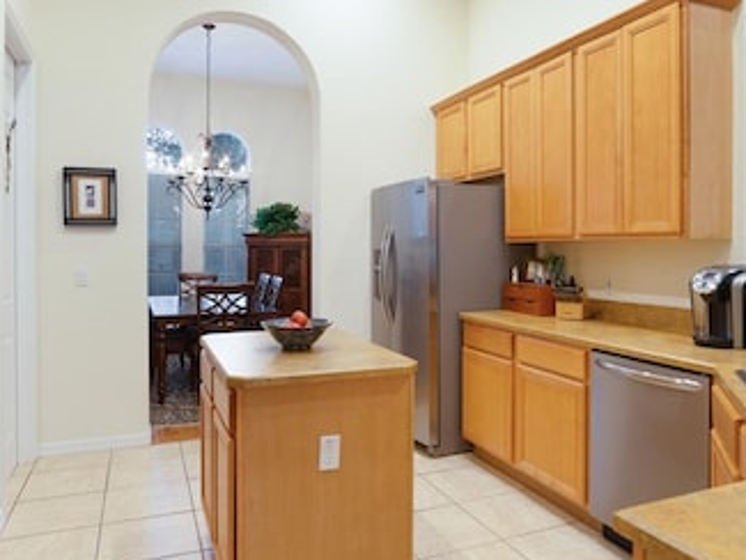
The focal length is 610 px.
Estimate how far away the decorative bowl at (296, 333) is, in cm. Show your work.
Edge pixels: (264, 325), (330, 324)
True size ≈ 25.2 cm
Size in pixels = √((330 − 264)² + (325 − 324)²) = 66 px
Distance from the camera = focal length × true size ÷ size in pixels = 610 × 25.2 ÷ 66 = 232.9 cm
